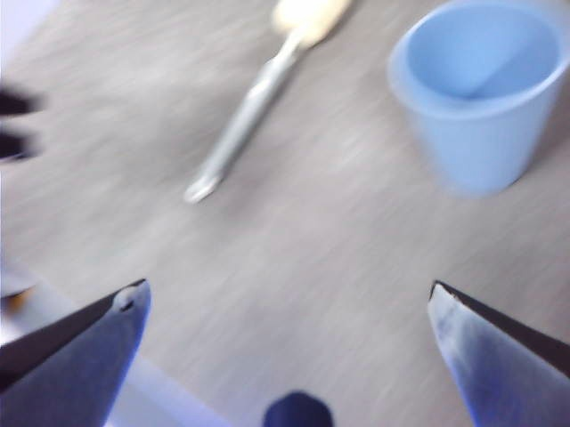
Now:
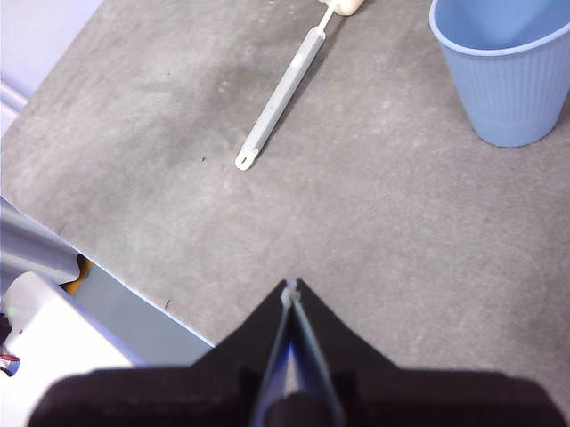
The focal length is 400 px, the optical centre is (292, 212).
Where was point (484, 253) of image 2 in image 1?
hidden
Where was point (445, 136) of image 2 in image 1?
[409, 181]
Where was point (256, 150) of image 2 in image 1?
[207, 184]
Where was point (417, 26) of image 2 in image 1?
[382, 62]
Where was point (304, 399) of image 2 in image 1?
on the gripper
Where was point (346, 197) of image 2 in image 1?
[304, 240]
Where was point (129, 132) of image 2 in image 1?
[73, 151]
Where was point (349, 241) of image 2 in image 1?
[305, 290]
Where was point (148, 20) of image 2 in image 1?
[104, 29]
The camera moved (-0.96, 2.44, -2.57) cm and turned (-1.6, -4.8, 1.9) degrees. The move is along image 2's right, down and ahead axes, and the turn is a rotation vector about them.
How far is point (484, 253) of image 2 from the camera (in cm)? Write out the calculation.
Same point in image 1: hidden, so can't triangulate
Estimated depth ≈ 26.5 cm
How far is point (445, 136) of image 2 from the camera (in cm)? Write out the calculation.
Same point in image 1: (409, 181)
Lens distortion: small
Corrected for the turn = (409, 181) rotated by (1.6, 4.8, -1.9) degrees = (445, 164)
Disparity in y = 164 − 136 = 28 px
Pixels from centre = 164 − 212 = -48 px
Depth = (focal length × move down − pixels from centre × move ahead) / disparity = (400 × 2.44 − (-48) × (-2.57)) / 28 = (976 − 123.36) / 28 = 852.64 / 28 = 30.5 cm
